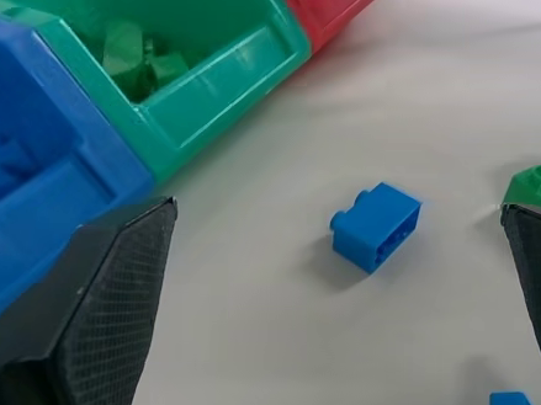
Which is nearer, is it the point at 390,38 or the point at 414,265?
the point at 414,265

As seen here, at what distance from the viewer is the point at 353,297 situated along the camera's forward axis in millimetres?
172

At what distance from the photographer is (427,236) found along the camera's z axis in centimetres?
19.0

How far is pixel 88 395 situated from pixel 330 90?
0.754 ft

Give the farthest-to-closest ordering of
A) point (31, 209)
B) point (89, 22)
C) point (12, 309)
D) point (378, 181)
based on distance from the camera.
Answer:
1. point (89, 22)
2. point (378, 181)
3. point (31, 209)
4. point (12, 309)

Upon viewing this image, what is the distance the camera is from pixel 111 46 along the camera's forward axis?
0.251 m

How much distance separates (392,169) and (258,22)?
102 mm

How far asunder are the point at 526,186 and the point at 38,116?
0.185m

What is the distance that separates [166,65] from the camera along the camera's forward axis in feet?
0.773

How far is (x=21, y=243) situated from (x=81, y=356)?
0.328 ft

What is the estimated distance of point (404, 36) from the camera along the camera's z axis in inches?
12.29

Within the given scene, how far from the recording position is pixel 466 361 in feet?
0.484

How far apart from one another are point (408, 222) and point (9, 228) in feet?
0.441

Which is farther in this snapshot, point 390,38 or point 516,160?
point 390,38

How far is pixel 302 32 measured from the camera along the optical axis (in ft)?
0.808

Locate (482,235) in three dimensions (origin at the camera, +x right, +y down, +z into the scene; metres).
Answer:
(0.084, 0.013, 0.187)

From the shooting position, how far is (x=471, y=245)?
18.4cm

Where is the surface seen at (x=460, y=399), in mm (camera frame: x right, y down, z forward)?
(55, 58, 139)

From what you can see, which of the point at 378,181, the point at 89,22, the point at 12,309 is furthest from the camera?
the point at 89,22

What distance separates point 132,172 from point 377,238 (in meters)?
0.090

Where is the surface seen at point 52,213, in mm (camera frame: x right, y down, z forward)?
(-68, 3, 157)

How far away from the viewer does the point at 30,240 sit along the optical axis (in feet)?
0.494
